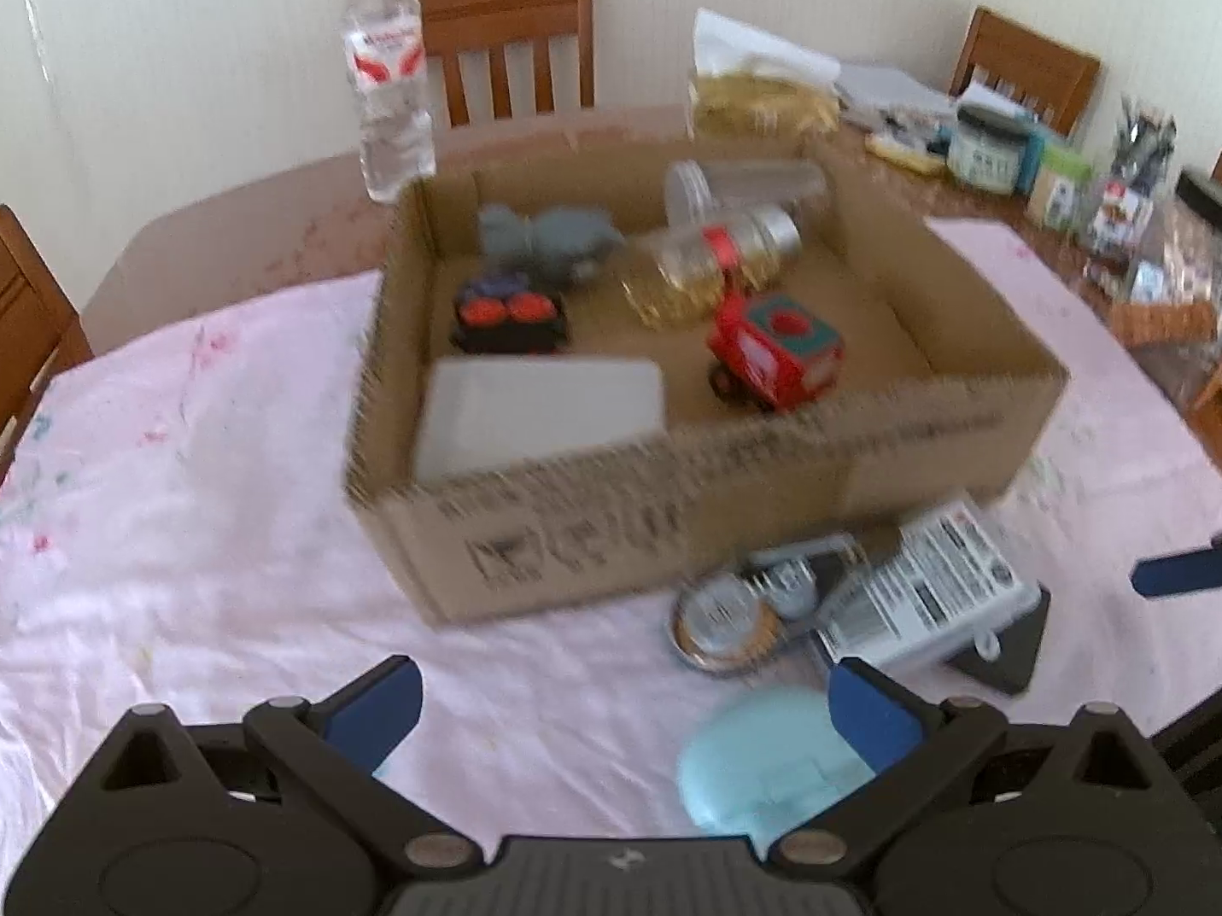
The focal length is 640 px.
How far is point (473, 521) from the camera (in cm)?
17.6
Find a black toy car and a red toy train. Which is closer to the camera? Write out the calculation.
Black toy car: pixel (510, 319), depth ≈ 25.9 cm
Red toy train: pixel (774, 353), depth ≈ 22.2 cm
Comparison: 22.2 < 25.9
Closer: red toy train
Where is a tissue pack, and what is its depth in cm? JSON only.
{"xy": [757, 102], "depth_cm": 45.3}
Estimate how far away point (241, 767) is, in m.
0.082
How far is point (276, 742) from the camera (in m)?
0.083
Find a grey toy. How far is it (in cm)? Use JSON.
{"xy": [548, 234], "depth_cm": 29.5}
